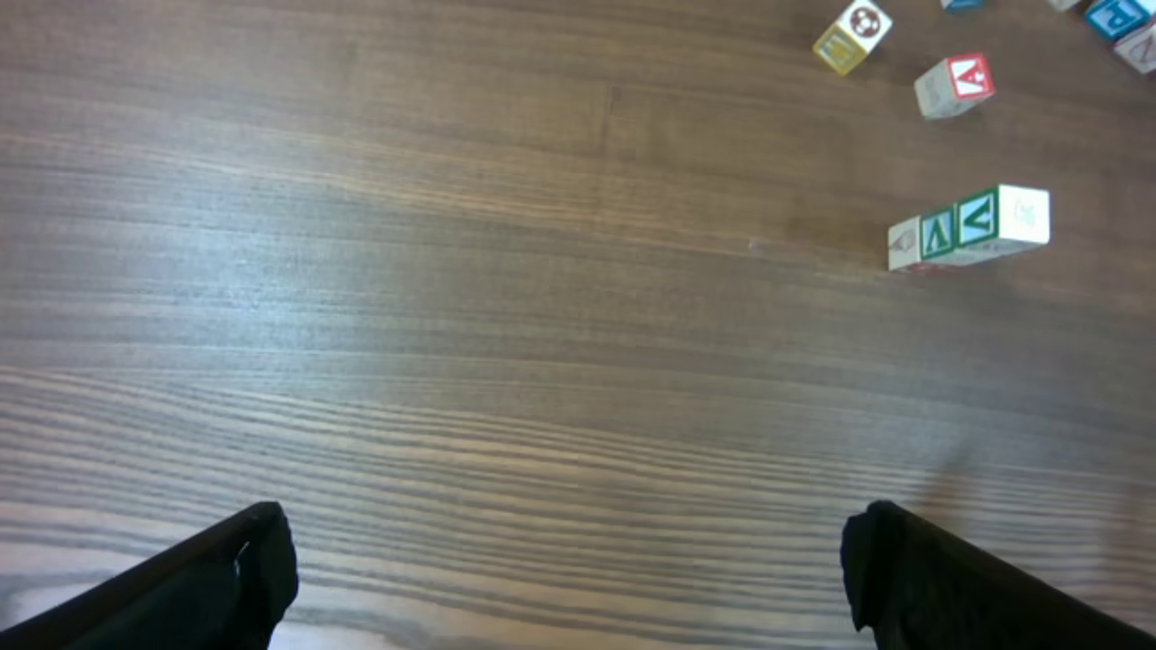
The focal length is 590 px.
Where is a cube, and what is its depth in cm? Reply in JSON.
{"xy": [958, 83], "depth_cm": 38.5}
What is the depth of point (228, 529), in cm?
8.1
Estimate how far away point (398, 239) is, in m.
0.36
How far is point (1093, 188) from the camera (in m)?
0.42
